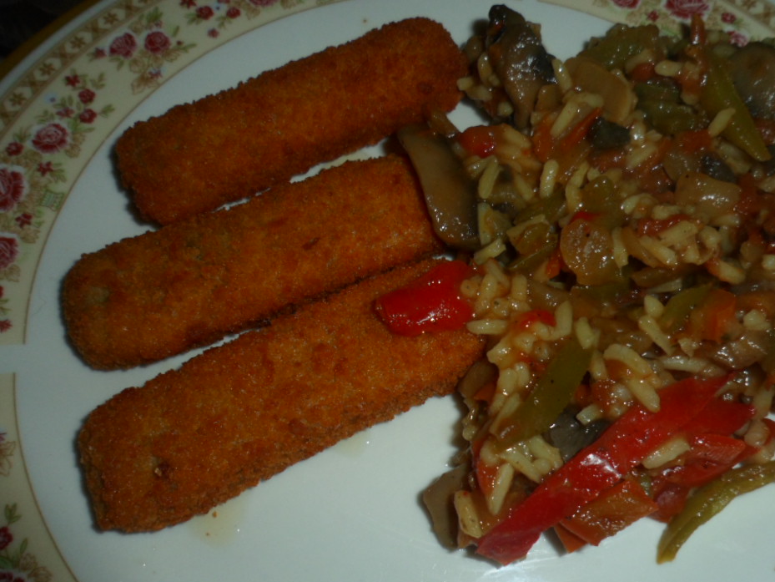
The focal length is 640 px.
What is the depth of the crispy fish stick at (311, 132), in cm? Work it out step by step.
Edges: (122, 187), (462, 54)
True size ≈ 10.0 cm
Size in pixels = √((462 - 122)² + (187 - 54)²) = 365 px
Distance = focal length · true size / size in pixels = 640 · 10.0 / 365 = 17.5 cm
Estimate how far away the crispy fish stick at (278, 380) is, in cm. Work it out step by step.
Edges: (94, 523), (479, 336)
True size ≈ 9.6 cm
Size in pixels = √((479 - 94)² + (523 - 336)²) = 428 px
Distance = focal length · true size / size in pixels = 640 · 9.6 / 428 = 14.4 cm
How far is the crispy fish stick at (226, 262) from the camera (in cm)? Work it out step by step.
Edges: (66, 327), (424, 203)
True size ≈ 9.3 cm
Size in pixels = √((424 - 66)² + (327 - 203)²) = 379 px
Distance = focal length · true size / size in pixels = 640 · 9.3 / 379 = 15.7 cm
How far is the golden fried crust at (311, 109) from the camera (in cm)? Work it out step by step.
Edges: (122, 186), (462, 55)
True size ≈ 9.9 cm
Size in pixels = √((462 - 122)² + (186 - 55)²) = 364 px
Distance = focal length · true size / size in pixels = 640 · 9.9 / 364 = 17.4 cm
